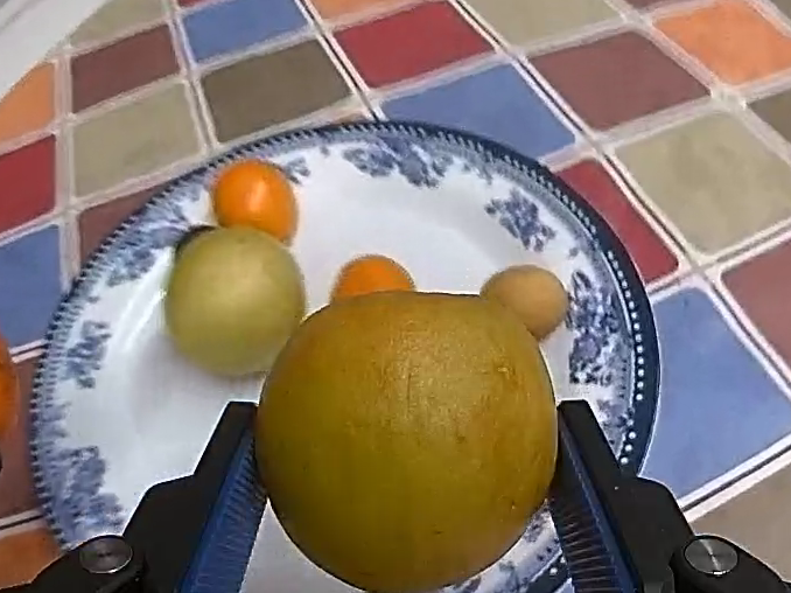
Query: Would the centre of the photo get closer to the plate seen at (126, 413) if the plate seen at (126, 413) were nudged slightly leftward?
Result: No.
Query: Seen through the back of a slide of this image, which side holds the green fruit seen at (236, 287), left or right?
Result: Right.
